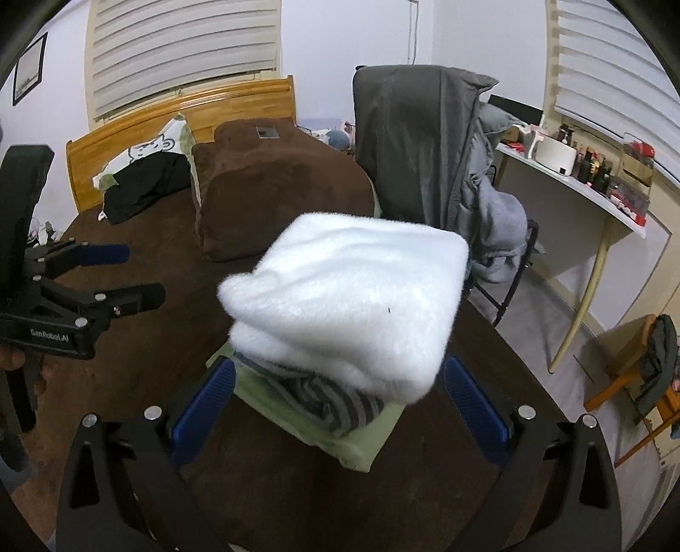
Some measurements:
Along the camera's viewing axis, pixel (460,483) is 9 in out.
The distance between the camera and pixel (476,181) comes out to 14 in.
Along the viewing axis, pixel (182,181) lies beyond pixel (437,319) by 30 in.
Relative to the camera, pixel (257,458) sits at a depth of 11 in.
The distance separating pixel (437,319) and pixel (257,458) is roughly 11 in.
